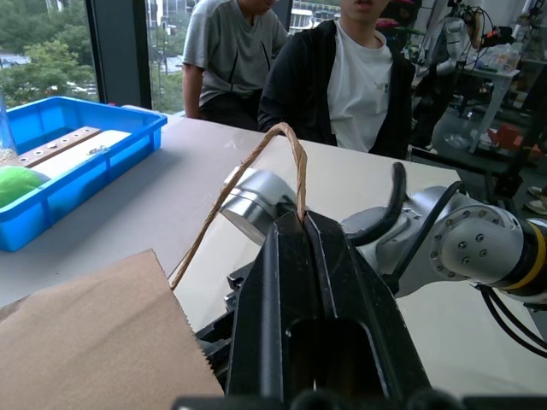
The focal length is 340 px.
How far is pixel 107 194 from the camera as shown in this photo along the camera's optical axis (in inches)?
19.04

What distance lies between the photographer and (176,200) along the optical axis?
1.603 feet

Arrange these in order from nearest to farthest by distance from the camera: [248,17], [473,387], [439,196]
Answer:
[439,196], [473,387], [248,17]

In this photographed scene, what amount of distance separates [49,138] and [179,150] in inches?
8.87

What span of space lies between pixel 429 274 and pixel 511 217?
71 millimetres

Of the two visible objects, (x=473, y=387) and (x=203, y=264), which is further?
(x=203, y=264)

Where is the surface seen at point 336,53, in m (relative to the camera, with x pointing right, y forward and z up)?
(0.179, 0.948, 0.429)

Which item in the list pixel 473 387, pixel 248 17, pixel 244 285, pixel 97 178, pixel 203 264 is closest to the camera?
pixel 244 285

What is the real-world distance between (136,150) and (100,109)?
0.15m

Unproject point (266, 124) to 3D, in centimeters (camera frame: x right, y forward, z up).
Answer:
(-1.9, 98.1, 23.6)

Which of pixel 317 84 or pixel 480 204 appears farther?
pixel 317 84

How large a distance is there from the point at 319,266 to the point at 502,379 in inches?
12.95

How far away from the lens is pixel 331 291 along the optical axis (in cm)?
6.3

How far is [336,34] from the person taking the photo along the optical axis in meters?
0.95

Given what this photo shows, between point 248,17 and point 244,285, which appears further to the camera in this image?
point 248,17

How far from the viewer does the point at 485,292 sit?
0.955 feet

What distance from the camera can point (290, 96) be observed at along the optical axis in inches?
37.52

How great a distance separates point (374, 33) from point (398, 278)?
3.217 ft

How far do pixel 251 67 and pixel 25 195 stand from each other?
3.598 feet

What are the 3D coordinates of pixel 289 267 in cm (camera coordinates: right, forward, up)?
(0.3, 6.7, -1.2)

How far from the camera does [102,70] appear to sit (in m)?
1.23

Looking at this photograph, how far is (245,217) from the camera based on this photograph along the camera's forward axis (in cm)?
17.6

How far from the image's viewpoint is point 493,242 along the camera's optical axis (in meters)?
0.23
